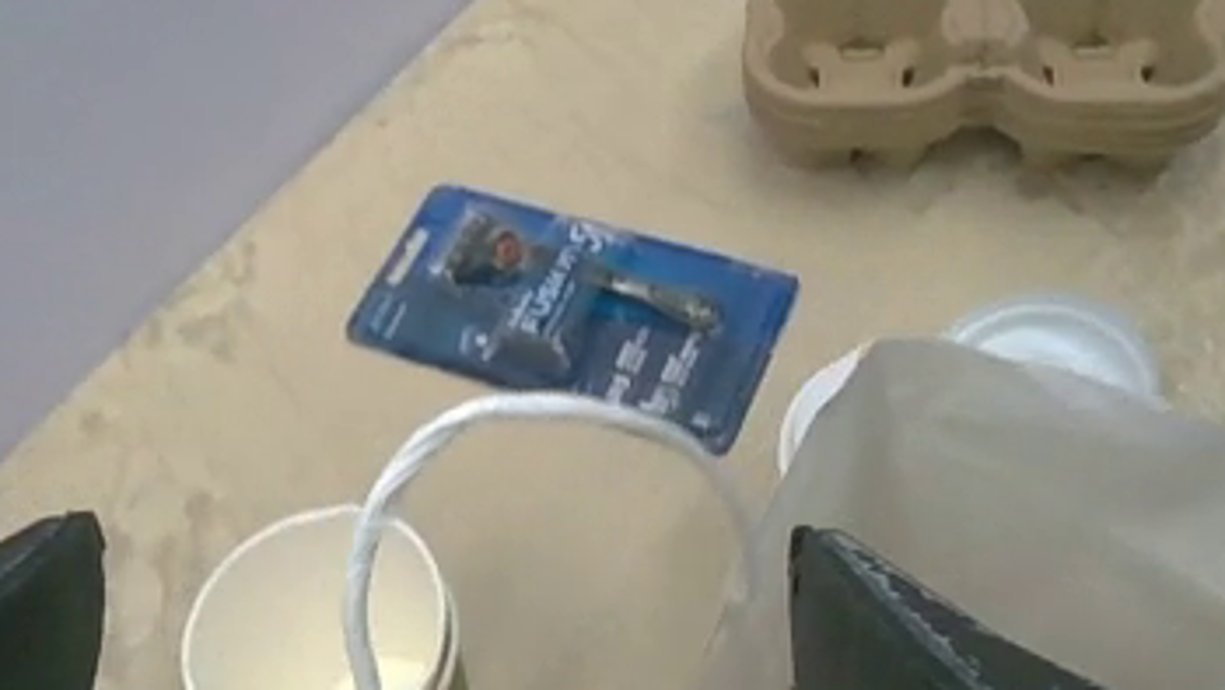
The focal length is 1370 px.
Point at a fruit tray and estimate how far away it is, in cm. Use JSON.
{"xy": [1090, 47], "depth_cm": 64.7}
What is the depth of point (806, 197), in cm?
66.8
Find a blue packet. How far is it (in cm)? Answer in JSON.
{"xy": [505, 292], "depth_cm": 65.7}
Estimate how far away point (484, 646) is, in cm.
56.5
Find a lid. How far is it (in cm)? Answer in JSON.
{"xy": [1072, 334], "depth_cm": 56.9}
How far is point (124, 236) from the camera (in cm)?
66.4
